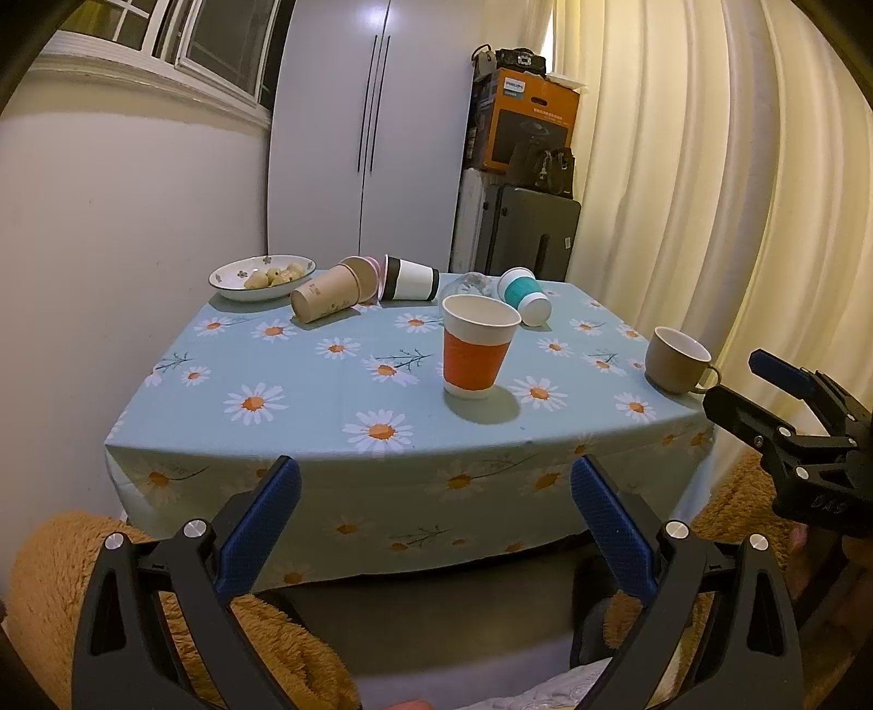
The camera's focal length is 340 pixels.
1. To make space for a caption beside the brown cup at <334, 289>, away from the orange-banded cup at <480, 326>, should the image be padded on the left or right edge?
left
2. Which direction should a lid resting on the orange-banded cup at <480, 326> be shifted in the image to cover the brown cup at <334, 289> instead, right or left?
left
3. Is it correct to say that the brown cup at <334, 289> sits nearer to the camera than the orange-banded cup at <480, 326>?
no
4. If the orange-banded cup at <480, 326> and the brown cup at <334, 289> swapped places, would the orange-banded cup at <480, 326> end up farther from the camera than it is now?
yes
